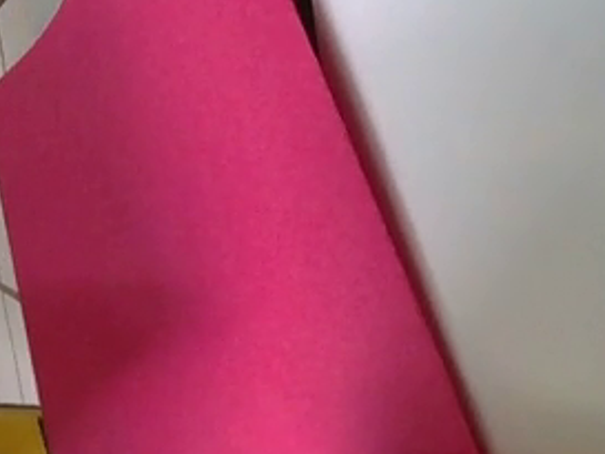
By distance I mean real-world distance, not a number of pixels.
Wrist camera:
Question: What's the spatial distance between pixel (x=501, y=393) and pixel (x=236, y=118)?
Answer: 4.7 centimetres.

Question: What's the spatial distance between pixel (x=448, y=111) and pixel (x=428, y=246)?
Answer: 1.5 centimetres.

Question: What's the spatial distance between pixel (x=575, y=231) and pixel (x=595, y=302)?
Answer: 0.6 centimetres.

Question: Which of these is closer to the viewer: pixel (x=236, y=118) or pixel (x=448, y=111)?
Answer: Pixel (x=448, y=111).

